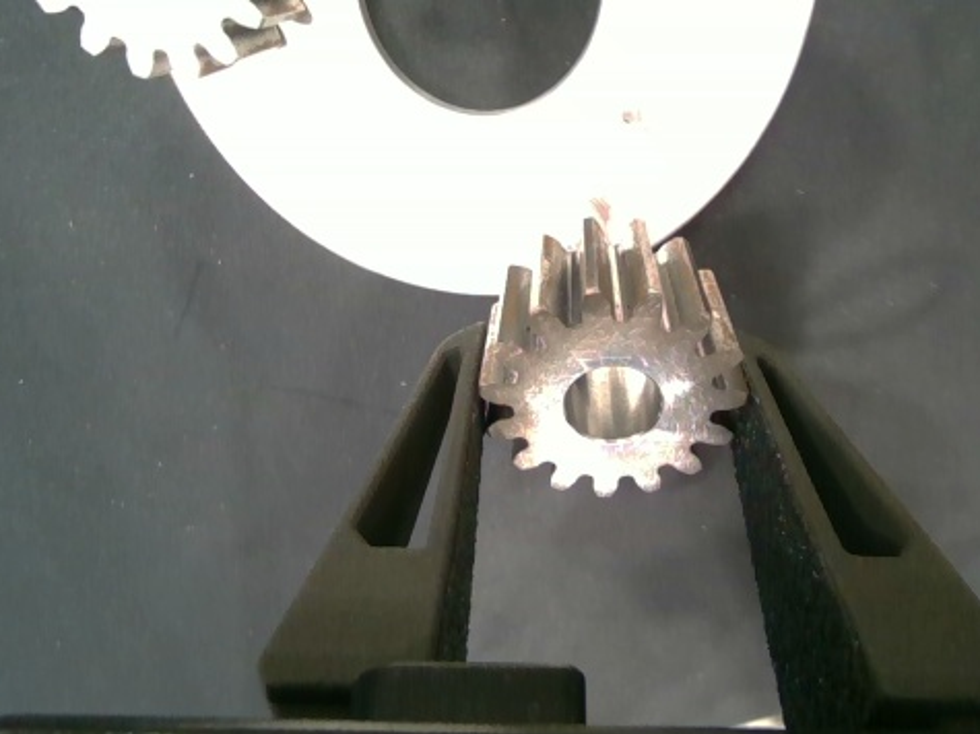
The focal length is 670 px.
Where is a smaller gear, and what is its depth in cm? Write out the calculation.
Pixel: (609, 392)
Endpoints: (561, 245), (655, 488)
Size in pixels = √((655 - 561)² + (488 - 245)²) = 261 px
Real size ≈ 4.6 cm
Depth = focal length × real size / size in pixels = 670 × 4.6 / 261 = 11.8 cm
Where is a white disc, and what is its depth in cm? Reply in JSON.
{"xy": [506, 124], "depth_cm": 15.4}
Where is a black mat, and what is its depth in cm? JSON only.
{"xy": [93, 413], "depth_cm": 19.8}
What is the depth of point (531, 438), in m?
0.109
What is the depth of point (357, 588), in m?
0.071
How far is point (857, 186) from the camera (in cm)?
17.0
